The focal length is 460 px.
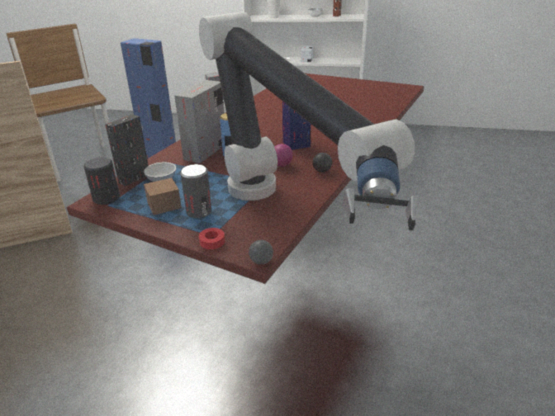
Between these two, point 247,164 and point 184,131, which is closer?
point 247,164

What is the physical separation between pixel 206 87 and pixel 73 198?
1662 millimetres

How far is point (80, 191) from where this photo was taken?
2.745 meters

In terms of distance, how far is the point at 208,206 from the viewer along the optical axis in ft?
3.755

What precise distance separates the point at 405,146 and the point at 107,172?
0.739m

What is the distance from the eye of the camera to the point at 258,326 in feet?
5.918

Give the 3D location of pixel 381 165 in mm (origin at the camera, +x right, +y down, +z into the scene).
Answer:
(183, -76, 834)

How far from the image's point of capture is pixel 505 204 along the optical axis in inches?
99.92

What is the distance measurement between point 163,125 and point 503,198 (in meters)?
1.928

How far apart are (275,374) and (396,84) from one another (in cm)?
129.4

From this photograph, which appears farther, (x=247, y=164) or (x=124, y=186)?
(x=124, y=186)

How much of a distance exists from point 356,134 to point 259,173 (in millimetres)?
384

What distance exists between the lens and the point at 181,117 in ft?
4.463

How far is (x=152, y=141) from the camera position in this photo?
2.709 m

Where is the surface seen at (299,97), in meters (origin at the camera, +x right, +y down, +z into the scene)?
(0.046, -0.233, 0.982)

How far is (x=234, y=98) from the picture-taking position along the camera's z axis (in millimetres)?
1147

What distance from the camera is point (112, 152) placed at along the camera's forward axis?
1264mm

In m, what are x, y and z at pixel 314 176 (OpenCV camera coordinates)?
(0.104, -0.091, 1.332)

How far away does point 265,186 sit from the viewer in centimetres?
121.2

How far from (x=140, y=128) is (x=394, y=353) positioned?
1171mm
